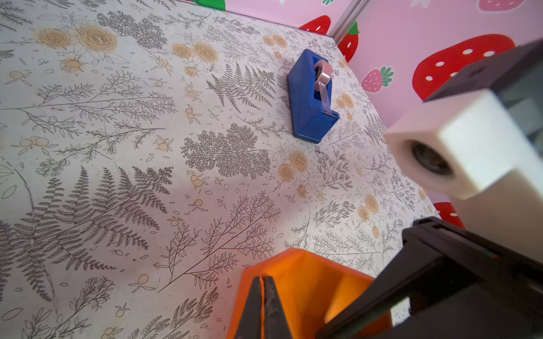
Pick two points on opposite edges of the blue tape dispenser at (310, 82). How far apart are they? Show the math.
Physical span ≈ 16.4 cm
Opposite edges: (306, 49), (318, 142)
Apparent span = √((318 − 306)² + (142 − 49)²) = 94 px
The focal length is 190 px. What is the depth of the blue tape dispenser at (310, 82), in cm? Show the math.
Distance = focal length × physical span / apparent span = 190 × 16.4 / 94 = 33.1 cm
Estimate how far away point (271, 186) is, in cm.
28.2
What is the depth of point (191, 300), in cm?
18.9
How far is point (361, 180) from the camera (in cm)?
38.7
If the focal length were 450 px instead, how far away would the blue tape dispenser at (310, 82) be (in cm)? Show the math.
Distance = focal length × physical span / apparent span = 450 × 16.4 / 94 = 78.5 cm
